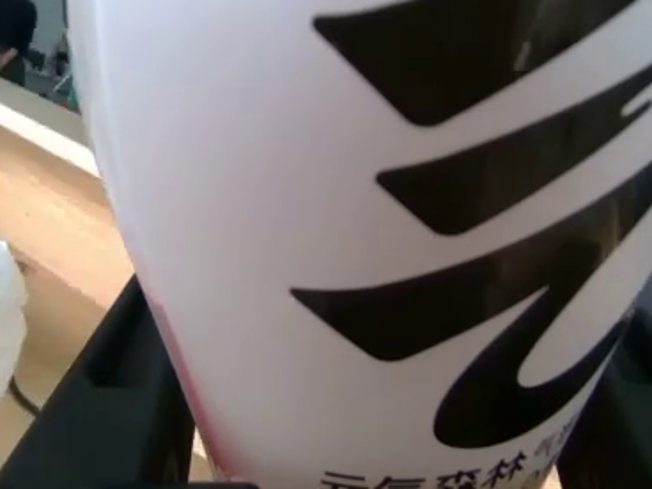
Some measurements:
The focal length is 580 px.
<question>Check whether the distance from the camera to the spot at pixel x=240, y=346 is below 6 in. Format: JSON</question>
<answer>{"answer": true}</answer>
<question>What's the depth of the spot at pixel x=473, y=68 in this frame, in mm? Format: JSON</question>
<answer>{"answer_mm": 45}</answer>
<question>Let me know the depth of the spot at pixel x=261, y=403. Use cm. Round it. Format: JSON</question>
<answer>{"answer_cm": 7}</answer>
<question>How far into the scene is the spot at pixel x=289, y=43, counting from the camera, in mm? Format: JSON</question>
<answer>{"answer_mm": 44}</answer>
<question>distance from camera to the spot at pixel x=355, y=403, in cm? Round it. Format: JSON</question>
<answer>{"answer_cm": 6}</answer>
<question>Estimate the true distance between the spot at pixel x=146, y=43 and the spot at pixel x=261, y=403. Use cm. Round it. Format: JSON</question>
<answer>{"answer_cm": 4}</answer>
